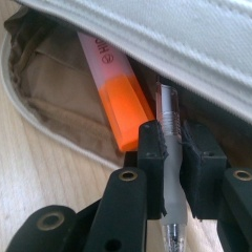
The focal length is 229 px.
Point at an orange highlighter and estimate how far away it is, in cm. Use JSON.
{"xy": [120, 100], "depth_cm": 12.2}
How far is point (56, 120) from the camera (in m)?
0.150
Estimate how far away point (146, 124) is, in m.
0.097
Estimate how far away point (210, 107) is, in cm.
14.1
